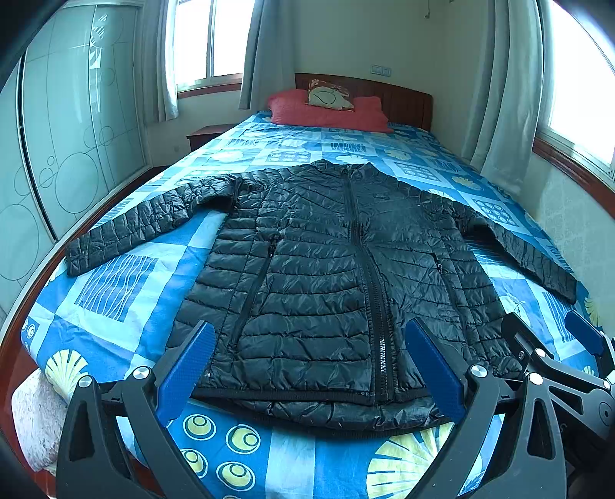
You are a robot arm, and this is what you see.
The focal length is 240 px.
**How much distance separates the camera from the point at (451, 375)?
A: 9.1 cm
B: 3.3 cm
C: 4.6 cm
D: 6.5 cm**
D: 6.5 cm

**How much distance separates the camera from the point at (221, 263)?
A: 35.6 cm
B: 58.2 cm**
A: 35.6 cm

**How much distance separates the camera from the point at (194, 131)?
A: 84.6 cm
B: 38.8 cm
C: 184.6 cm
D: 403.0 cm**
C: 184.6 cm

